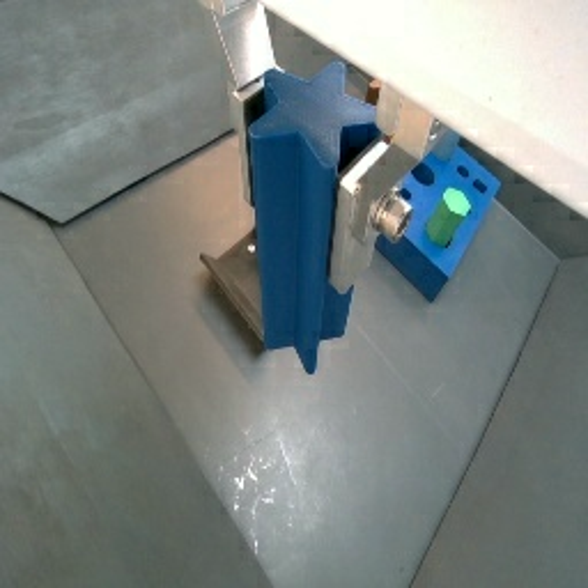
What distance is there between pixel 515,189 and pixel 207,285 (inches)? 22.3 in
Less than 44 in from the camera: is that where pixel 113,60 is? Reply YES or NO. YES
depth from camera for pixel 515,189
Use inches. 25.6 in
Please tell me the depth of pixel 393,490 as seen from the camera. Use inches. 16.2 in
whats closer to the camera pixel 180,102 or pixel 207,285 Pixel 207,285
